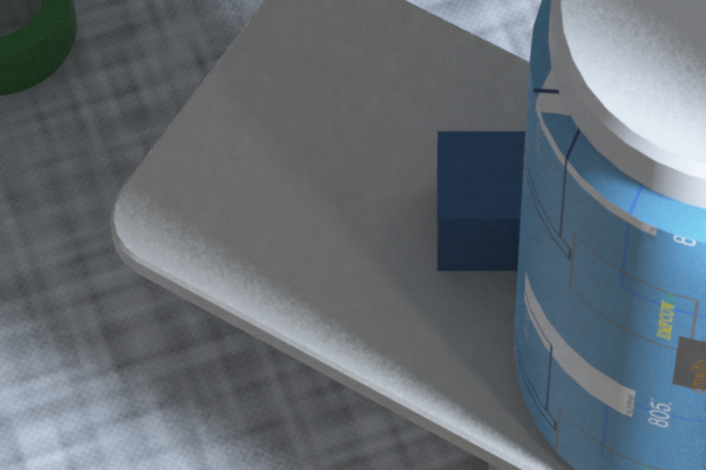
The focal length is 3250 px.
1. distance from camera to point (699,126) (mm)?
638 mm.
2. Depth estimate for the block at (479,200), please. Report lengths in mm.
777 mm.
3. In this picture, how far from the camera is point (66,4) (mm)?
930 mm.
